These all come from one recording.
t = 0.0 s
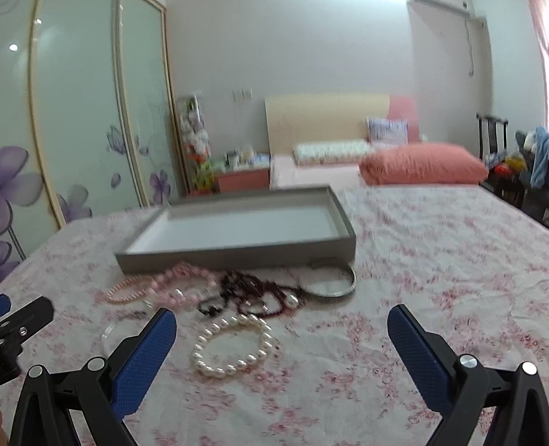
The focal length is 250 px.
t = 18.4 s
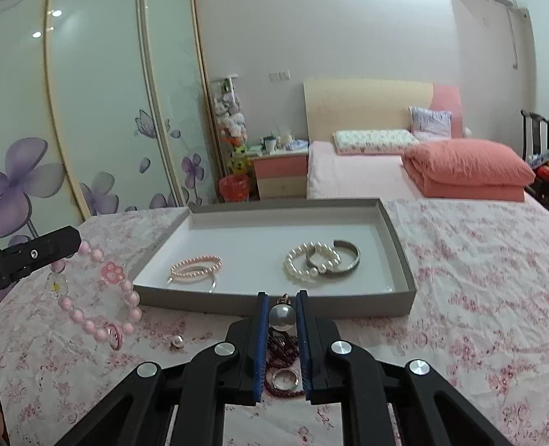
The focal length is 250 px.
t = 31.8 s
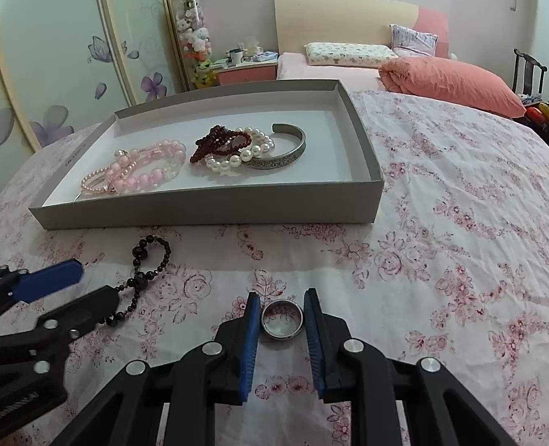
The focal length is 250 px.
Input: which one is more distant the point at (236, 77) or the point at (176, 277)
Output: point at (236, 77)
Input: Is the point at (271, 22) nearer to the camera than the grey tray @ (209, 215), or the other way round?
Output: grey tray @ (209, 215)
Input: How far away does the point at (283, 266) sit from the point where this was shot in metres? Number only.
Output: 0.14
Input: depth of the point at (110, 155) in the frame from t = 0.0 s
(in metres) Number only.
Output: 1.29
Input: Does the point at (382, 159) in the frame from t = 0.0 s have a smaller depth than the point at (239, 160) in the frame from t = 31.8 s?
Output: No
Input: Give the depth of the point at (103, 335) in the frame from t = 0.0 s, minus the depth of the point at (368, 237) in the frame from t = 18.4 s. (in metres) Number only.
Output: -0.13
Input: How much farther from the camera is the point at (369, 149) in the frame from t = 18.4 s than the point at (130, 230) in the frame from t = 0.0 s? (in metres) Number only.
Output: 1.22
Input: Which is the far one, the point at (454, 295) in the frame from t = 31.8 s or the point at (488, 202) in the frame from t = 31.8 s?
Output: point at (488, 202) in the frame from t = 31.8 s
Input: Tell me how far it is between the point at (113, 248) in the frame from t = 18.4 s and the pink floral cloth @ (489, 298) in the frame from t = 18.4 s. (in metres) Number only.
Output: 0.59
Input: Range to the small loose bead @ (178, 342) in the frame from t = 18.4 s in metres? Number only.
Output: 0.22
